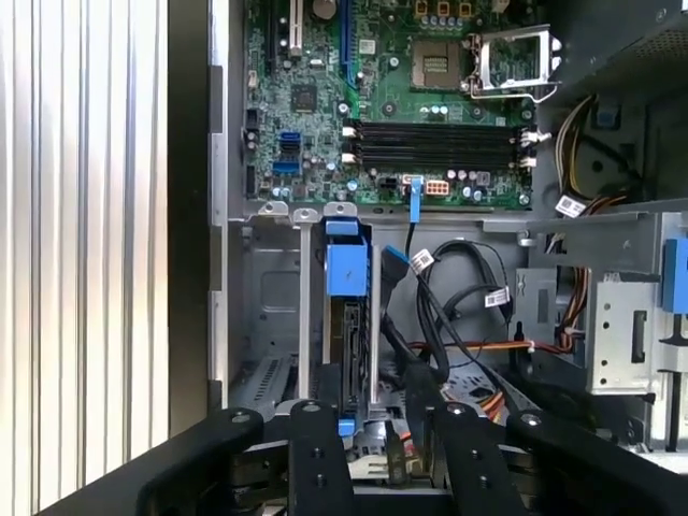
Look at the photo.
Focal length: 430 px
Prompt: Estimate the distance between the camera and the disk at (350, 344). In centimeters, please. No need to be exact.
Response: The camera is 23 centimetres from the disk at (350, 344).

Prompt: Please report the distance between the lens and point (378, 144). In centimeters, please. No need to be exact.
Response: 36 centimetres or so.

Prompt: Estimate how far from the lens point (420, 130) is. In centimeters, please. No need to be exact.
Response: Point (420, 130) sits about 36 centimetres away.

Prompt: Give the 3D distance separating point (130, 440) and the disk at (350, 344). In centimeters, please. No need to be exact.
Response: Around 28 centimetres, point to point.

Prompt: depth from camera for point (483, 67)
In centimeters, please. No need to be exact.
Response: Depth: 36 centimetres.

Prompt: I'm wondering how far point (273, 219) is from point (378, 144). In centimeters, please. No need to be exact.
Response: approx 16 centimetres

Prompt: Range to point (639, 405)? In centimeters, please. No need to be exact.
Response: Approximately 24 centimetres.

